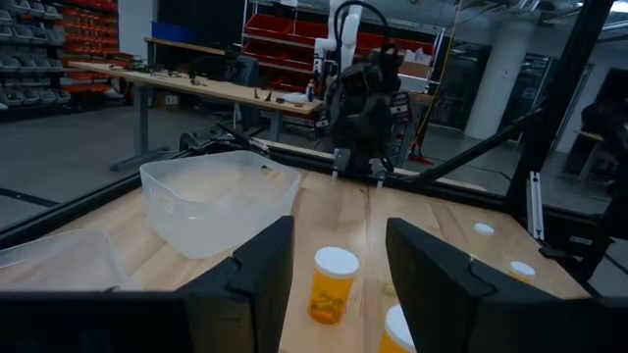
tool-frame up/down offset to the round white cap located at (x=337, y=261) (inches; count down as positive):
5
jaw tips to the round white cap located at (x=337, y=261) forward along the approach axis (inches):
7
